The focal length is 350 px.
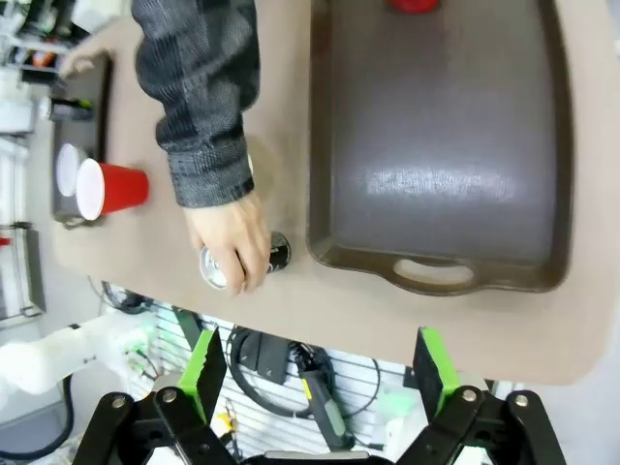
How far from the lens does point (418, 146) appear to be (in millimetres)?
356

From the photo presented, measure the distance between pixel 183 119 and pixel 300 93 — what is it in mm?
192

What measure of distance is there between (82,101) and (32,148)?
318.6cm

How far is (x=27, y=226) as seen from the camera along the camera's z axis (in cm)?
289.2

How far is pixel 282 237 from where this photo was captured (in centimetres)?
43.9

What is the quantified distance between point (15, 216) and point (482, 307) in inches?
158.71

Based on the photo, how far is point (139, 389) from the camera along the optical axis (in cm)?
88.1

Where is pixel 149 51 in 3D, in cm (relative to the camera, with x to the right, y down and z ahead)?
(-13.0, -15.2, 23.4)

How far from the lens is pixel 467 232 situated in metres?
0.345

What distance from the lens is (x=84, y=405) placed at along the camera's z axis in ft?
9.727

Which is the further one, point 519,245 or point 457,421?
point 519,245

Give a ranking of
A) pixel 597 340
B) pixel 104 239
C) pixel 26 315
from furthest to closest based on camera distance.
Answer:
1. pixel 26 315
2. pixel 104 239
3. pixel 597 340

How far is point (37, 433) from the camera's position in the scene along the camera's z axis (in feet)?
9.264

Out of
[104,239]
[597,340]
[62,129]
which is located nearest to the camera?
[597,340]

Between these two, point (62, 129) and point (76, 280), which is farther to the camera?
point (76, 280)

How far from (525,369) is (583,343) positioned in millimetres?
76

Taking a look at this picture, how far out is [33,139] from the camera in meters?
2.654

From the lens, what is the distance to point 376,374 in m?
0.575

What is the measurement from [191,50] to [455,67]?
10.45 inches

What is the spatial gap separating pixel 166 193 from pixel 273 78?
0.262m

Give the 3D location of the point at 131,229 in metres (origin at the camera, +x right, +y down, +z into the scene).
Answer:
(-0.339, -0.021, 0.604)

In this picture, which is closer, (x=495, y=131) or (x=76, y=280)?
(x=495, y=131)

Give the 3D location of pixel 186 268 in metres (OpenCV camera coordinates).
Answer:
(-0.201, 0.046, 0.543)
